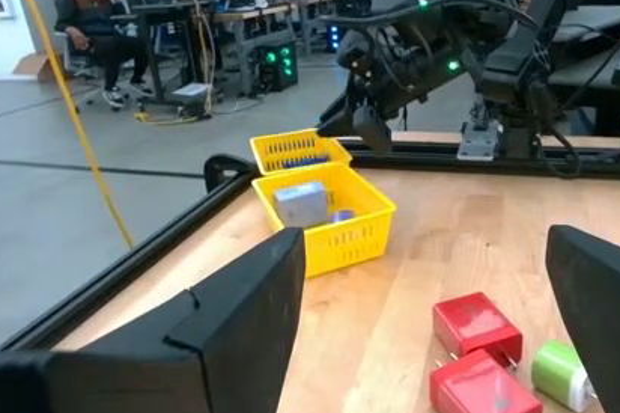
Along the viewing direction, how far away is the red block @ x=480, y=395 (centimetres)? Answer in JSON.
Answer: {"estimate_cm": 29.3}
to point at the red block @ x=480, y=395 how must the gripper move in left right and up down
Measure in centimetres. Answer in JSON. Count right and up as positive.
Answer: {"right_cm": 5.1, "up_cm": -18.0}
